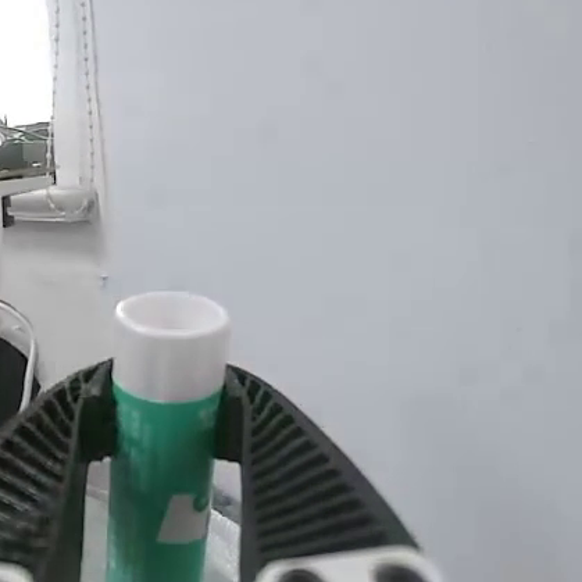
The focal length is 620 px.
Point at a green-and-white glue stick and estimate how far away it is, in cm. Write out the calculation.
Position in the image: (168, 343)
Edge pixels: (118, 436), (212, 440)
Span in the image = sqrt((212 - 118)**2 + (440 - 436)**2) = 94 px
Real span ~ 1.8 cm
Depth = focal length * real span / span in the image = 620 * 1.8 / 94 = 11.9 cm
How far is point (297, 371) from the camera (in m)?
0.462
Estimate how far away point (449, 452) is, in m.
0.396
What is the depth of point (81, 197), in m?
0.615
